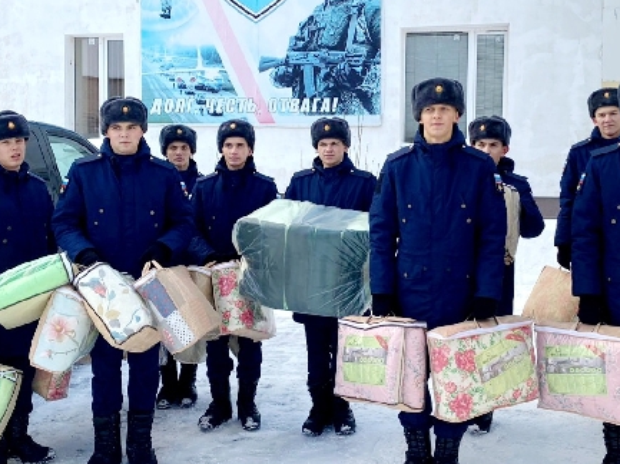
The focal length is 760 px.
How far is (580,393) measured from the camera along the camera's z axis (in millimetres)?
3308

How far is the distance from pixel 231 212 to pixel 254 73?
18.7 feet

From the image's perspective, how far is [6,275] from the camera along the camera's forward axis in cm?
361

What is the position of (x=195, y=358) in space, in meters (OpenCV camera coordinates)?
(-0.69, 0.77, 4.67)

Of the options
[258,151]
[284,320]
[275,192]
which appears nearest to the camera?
[275,192]

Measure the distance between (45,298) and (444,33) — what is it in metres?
7.26

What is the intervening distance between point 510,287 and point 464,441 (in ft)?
3.01

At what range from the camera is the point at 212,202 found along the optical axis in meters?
4.65

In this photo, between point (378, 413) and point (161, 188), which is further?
point (378, 413)

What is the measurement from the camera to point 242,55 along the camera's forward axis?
9.98m

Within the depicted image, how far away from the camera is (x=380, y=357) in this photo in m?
3.42

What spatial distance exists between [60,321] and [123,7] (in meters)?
7.77

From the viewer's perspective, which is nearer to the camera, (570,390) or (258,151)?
(570,390)

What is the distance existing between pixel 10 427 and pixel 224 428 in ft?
3.77

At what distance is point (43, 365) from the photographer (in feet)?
11.6

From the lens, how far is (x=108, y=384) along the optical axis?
382 centimetres

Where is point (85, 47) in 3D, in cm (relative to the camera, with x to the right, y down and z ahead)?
(-316, -260, 1085)

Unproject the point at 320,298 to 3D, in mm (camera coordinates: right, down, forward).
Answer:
(53, 346, 3962)

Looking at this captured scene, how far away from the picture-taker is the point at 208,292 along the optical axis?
14.2 ft

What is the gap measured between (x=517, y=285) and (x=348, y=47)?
378 centimetres

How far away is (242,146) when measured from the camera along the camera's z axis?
463cm

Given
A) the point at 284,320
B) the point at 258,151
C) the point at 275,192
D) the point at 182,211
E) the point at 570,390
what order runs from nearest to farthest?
the point at 570,390
the point at 182,211
the point at 275,192
the point at 284,320
the point at 258,151

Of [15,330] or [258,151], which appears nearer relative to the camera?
[15,330]
